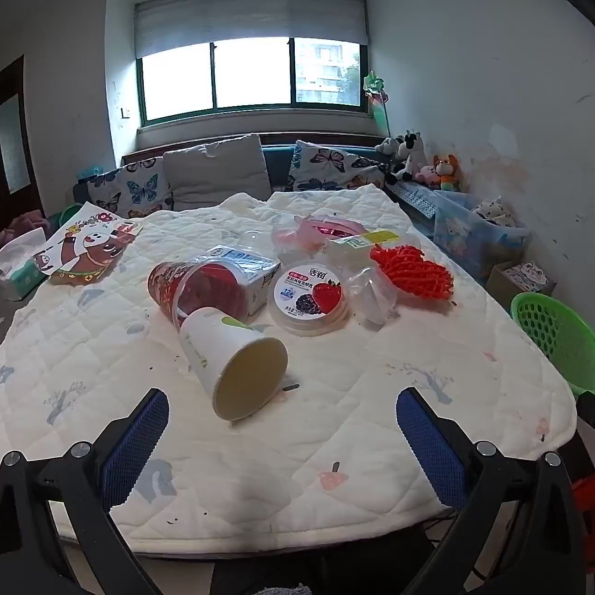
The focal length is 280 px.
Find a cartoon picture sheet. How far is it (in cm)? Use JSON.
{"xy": [96, 236], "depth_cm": 50.4}
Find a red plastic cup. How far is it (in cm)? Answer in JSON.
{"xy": [182, 288], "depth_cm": 24.1}
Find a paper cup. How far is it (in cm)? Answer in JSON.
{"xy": [238, 364], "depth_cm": 19.5}
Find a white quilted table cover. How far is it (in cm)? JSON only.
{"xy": [253, 484], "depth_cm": 17.7}
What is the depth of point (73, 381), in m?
0.249
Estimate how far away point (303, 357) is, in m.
0.274
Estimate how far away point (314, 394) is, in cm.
23.9
